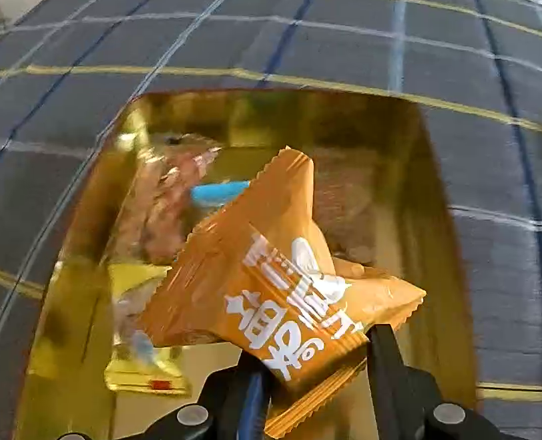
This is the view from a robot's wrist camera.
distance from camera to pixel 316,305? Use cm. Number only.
9.8
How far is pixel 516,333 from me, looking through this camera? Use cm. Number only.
18.6
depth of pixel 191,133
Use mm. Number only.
259
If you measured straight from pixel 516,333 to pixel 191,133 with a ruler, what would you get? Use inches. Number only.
9.0
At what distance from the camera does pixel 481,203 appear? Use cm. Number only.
24.0
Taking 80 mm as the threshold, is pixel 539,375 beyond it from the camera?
Yes.
